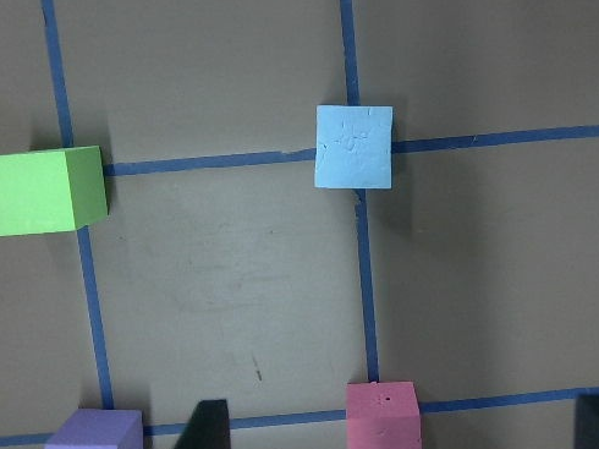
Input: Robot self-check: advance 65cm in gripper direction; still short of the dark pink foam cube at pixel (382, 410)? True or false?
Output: False
